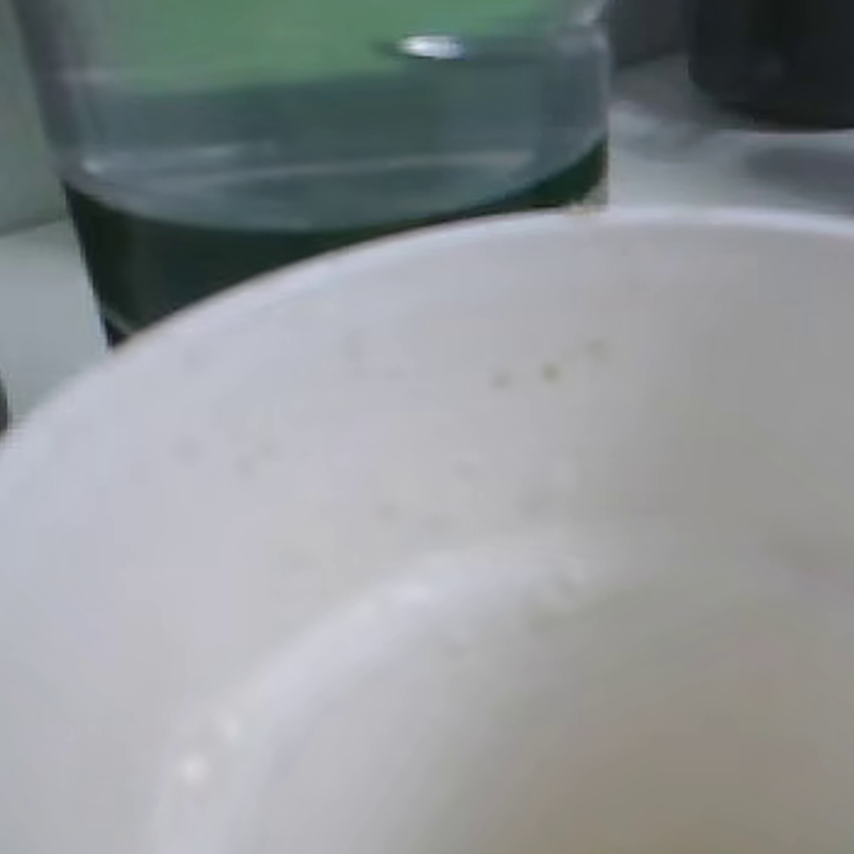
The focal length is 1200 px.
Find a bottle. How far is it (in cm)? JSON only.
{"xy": [276, 103], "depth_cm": 10.6}
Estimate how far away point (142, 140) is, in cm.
11.0
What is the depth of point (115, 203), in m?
0.114
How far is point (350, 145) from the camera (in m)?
0.108
